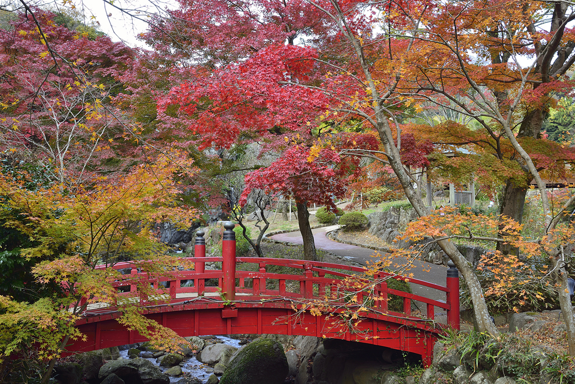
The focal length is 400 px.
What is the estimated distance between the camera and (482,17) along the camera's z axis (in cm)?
756

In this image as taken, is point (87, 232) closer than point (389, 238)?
Yes

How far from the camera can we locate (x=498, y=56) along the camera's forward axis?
389 inches

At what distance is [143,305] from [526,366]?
6.01 metres

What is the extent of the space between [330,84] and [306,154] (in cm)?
176

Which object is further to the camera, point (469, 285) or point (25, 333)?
point (469, 285)

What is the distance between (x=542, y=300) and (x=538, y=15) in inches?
241

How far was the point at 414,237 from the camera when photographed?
614 centimetres

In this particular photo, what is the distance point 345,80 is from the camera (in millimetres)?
8039

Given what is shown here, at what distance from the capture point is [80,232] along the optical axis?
582 cm

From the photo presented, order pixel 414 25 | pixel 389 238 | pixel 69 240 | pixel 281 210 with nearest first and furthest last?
pixel 69 240
pixel 414 25
pixel 389 238
pixel 281 210

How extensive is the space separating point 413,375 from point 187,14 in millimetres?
9603

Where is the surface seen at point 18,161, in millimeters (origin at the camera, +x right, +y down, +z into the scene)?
(-4283, -480, 6301)

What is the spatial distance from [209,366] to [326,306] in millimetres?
5809

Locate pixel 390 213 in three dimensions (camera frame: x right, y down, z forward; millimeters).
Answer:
(4592, 948, 17625)

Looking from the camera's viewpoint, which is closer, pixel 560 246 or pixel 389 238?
pixel 560 246

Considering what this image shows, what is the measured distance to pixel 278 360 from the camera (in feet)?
31.1

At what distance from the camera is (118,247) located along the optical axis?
629 cm

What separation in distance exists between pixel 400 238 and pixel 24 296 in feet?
19.0

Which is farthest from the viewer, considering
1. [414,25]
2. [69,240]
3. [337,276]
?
[337,276]

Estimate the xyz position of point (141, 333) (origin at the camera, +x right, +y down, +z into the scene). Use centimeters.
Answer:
(-219, 213, 595)

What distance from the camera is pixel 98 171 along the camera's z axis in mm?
11273

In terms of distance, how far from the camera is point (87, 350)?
6.45 meters
